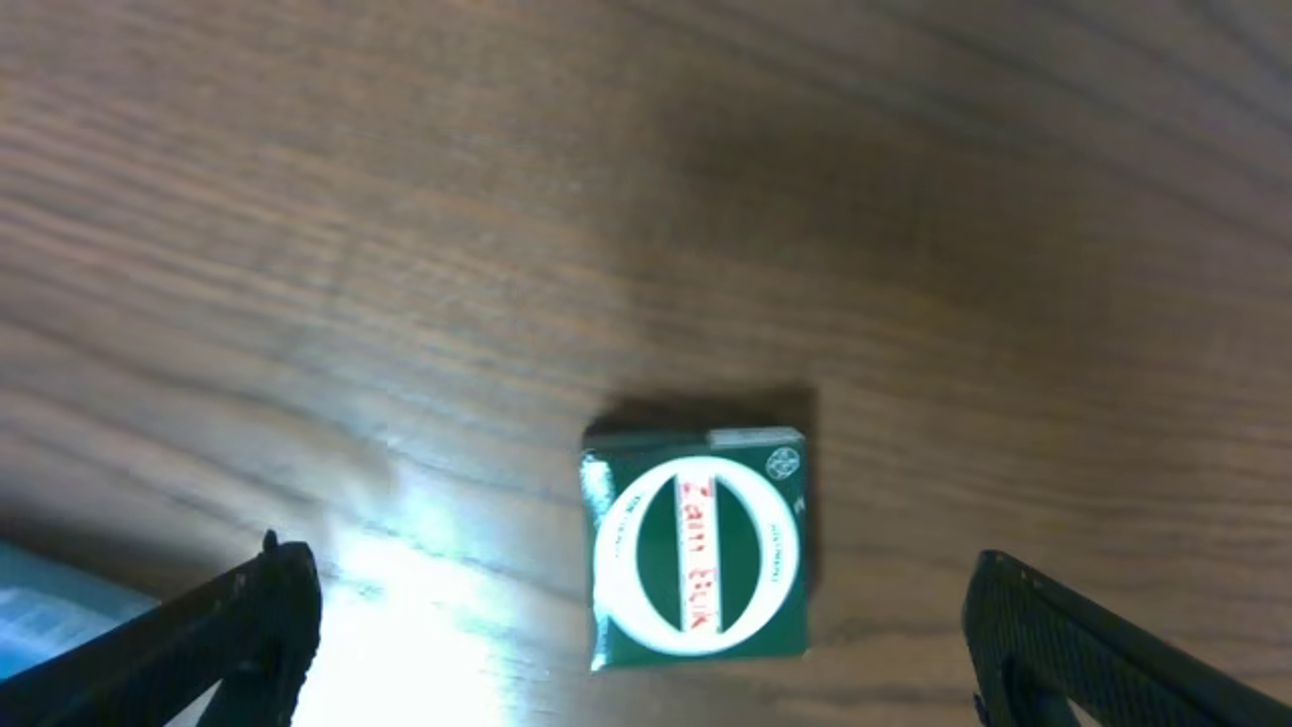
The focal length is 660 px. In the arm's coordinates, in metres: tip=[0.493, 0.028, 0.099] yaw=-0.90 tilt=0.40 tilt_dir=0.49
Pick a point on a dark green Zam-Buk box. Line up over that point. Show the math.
Dark green Zam-Buk box: at (693, 495)
Going straight down, the gripper lands at: (617, 475)
Gap right in the image ≈ 0.021 m
Gap up in the image ≈ -0.005 m
Image right, in the arm's axes = (cos(yaw), sin(yaw)) = (cos(-0.90), sin(-0.90)) = (0.622, -0.783)
Image up, in the arm's axes = (-sin(yaw), cos(yaw)) = (0.783, 0.622)
Move = gap right × image right + gap up × image up = 0.021 × (0.622, -0.783) + (-0.005) × (0.783, 0.622) = (0.009, -0.020) m
Goal = tip + move = (0.493, 0.028) + (0.009, -0.020) = (0.502, 0.008) m
Length of the move = √(0.009² + (-0.020)²) = 0.022 m
Lined up already (within 0.02 m)? 0.022 ≥ 0.02, so no
